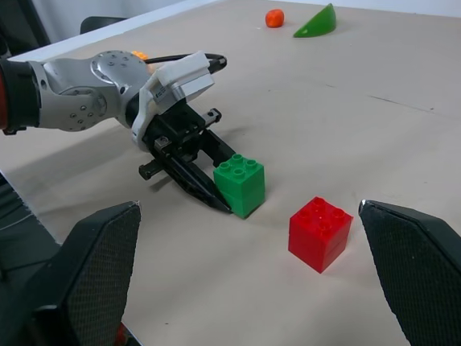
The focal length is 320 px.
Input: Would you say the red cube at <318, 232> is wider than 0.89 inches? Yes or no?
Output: yes
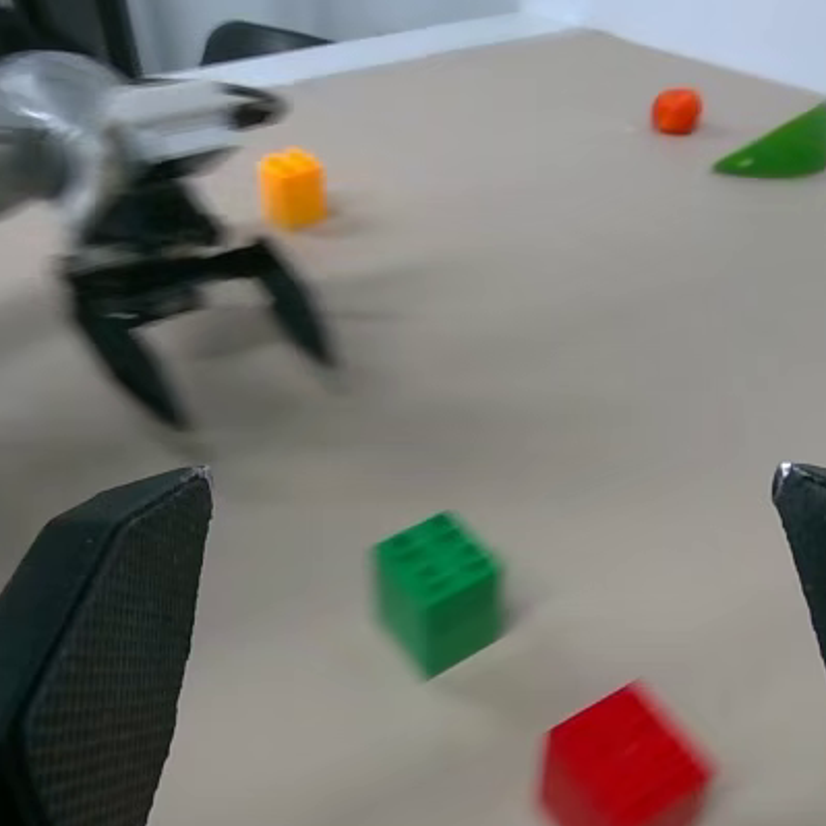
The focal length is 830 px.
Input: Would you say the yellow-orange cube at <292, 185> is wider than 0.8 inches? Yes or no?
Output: yes
